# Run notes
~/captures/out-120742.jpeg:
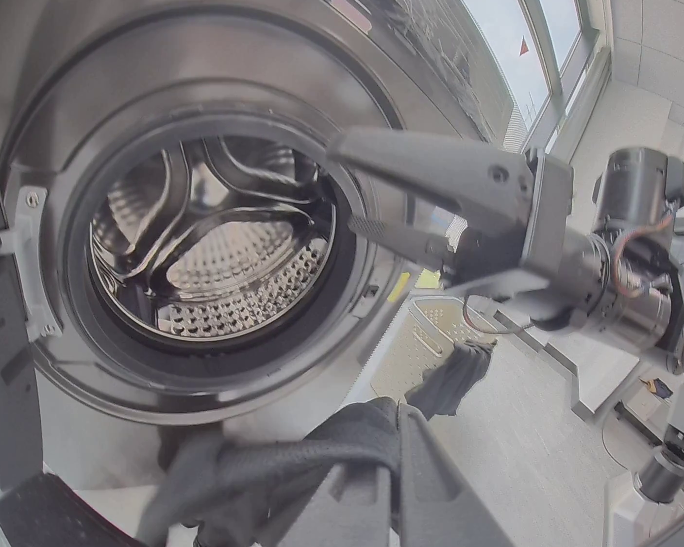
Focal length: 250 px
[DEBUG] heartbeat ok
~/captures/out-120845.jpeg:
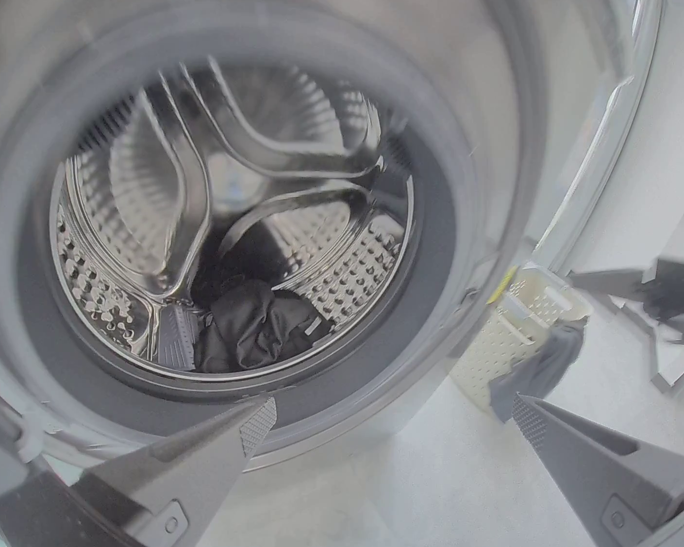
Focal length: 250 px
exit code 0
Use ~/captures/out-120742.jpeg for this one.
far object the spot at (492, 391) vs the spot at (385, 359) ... the spot at (492, 391)
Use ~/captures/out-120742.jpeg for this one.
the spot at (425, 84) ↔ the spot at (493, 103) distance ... 14 centimeters
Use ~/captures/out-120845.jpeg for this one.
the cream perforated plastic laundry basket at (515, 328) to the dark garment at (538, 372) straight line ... 11 centimeters
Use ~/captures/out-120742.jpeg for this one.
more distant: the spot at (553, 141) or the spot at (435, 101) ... the spot at (553, 141)
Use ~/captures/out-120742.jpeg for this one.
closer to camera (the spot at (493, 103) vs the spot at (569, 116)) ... the spot at (493, 103)
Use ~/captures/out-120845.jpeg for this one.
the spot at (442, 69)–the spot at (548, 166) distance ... 13 centimeters
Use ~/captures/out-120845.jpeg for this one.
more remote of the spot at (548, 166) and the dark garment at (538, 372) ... the dark garment at (538, 372)
